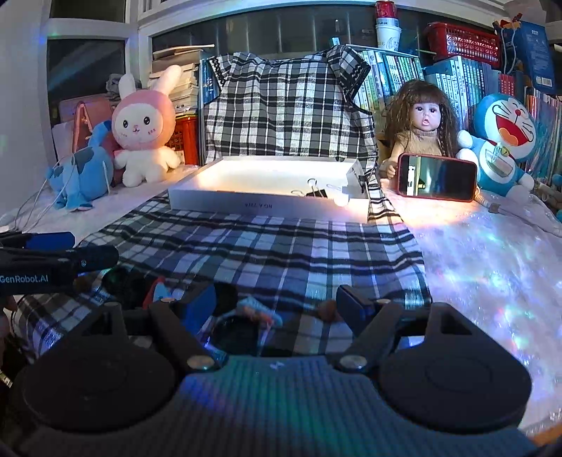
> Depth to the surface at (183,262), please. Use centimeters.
Roughly 26.9 centimeters from the viewpoint.
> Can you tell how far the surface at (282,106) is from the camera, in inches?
It's roughly 21.8 inches from the lens.
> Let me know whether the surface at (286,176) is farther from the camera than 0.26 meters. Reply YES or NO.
YES
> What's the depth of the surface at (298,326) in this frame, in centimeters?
Somewhere near 19.1 centimeters.
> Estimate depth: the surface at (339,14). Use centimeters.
I'd estimate 66.5 centimeters.
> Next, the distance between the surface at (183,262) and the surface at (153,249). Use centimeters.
My estimate is 5.9 centimeters.
